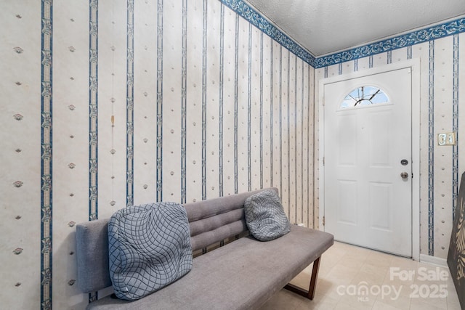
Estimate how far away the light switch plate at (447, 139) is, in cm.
240.2
